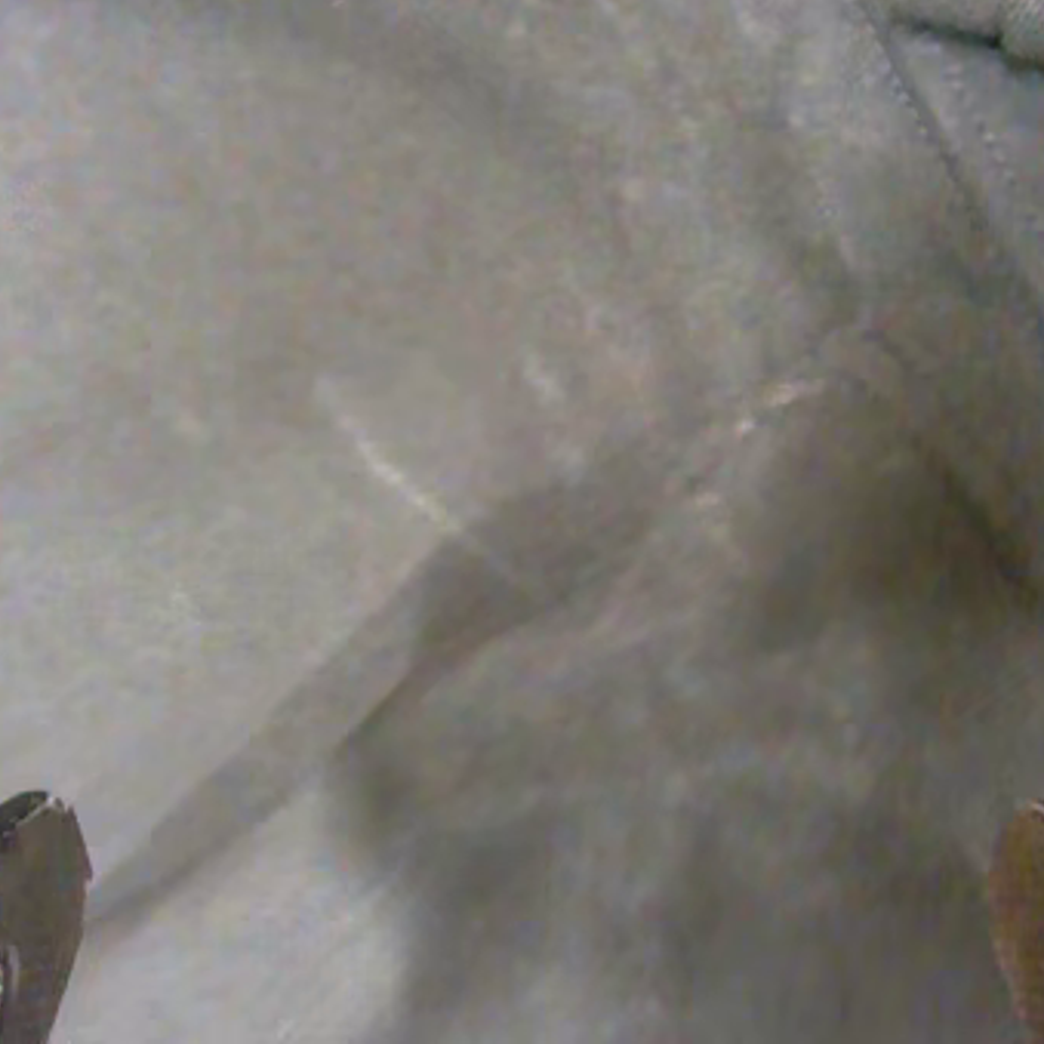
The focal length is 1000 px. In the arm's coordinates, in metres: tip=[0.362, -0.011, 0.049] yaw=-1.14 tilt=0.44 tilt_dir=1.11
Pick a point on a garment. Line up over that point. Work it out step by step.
Garment: at (398, 408)
Going straight down, the gripper lands at: (650, 679)
Offset right in the image ≈ -0.042 m
Offset up in the image ≈ 0.041 m
Image right, in the arm's axes = (cos(yaw), sin(yaw)) = (cos(-1.14), sin(-1.14)) = (0.418, -0.909)
Image up, in the arm's axes = (-sin(yaw), cos(yaw)) = (0.909, 0.418)
Move = offset right · image right + offset up · image up = -0.042 · (0.418, -0.909) + 0.041 · (0.909, 0.418) = (0.020, 0.055) m
Target = tip + move = (0.362, -0.011) + (0.020, 0.055) = (0.382, 0.044) m
Length of the move = √(0.020² + 0.055²) = 0.059 m
Lined up to begin with (within 0.02 m)? 0.059 ≥ 0.02, so no
